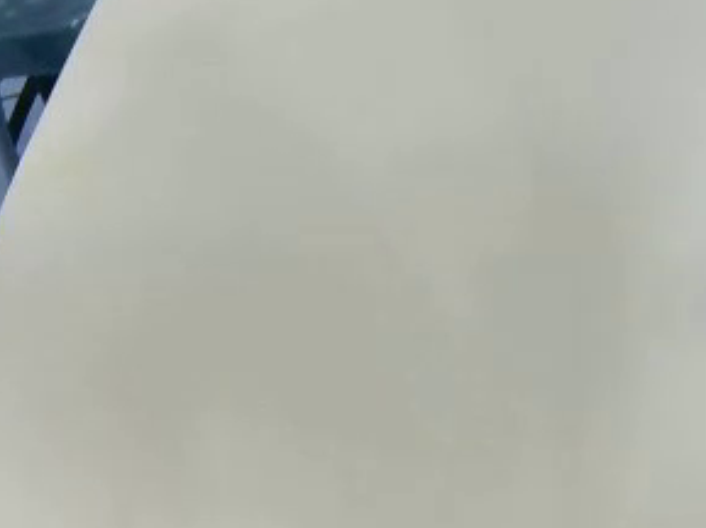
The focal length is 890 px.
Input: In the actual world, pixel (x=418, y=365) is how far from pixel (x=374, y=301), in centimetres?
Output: 3.8 cm
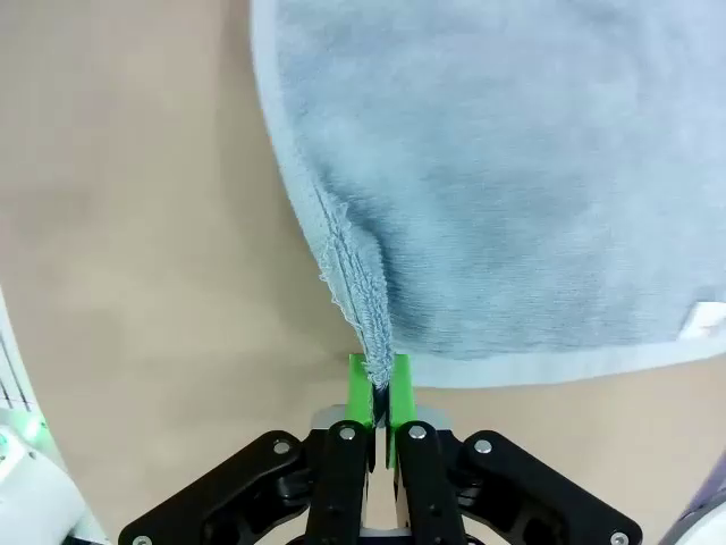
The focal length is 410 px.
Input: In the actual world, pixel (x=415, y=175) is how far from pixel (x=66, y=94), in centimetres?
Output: 14.9 cm
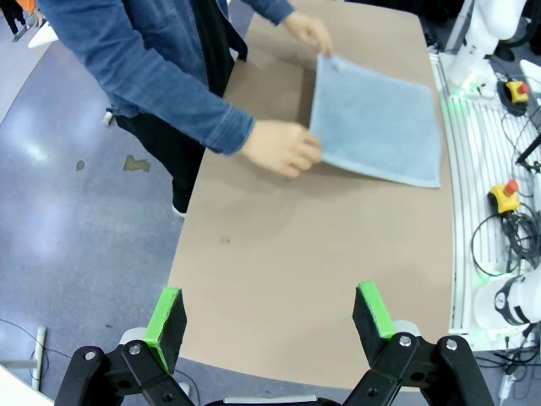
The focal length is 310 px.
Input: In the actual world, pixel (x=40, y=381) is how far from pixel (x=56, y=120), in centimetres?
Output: 198.0 cm
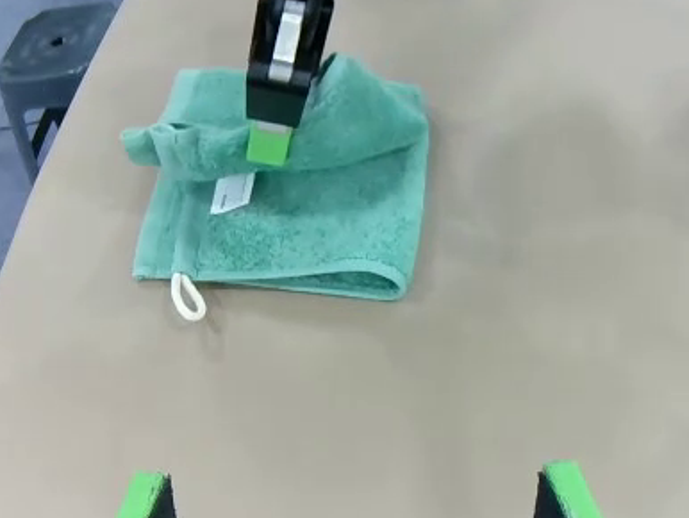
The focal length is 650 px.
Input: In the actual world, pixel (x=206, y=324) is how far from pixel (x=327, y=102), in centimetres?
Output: 15.9 cm
